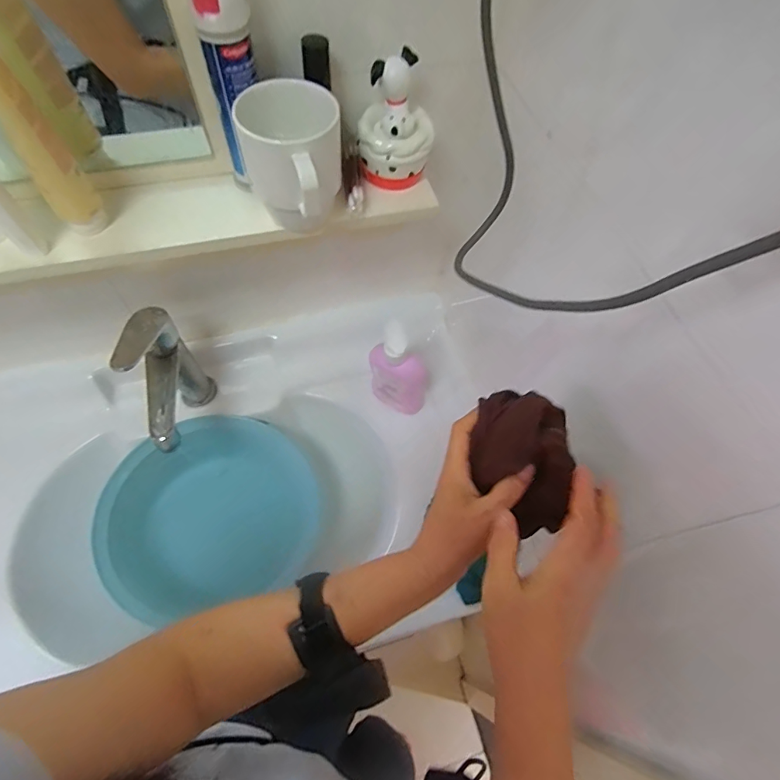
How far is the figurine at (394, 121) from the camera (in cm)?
42.2
